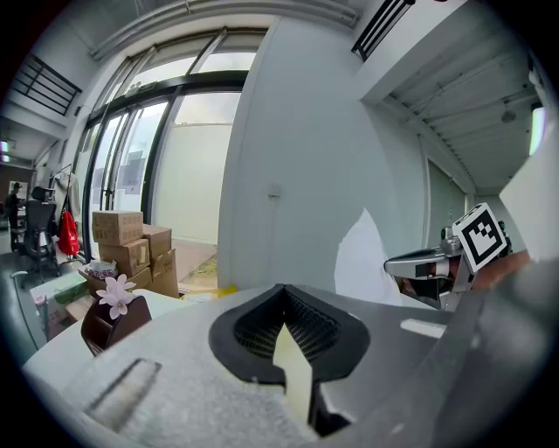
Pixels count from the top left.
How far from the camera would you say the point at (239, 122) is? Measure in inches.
33.3 in

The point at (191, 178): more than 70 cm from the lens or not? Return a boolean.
true

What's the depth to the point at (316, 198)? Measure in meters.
0.960 m

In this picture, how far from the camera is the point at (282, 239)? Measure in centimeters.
93.8 cm

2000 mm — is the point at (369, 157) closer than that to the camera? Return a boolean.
true

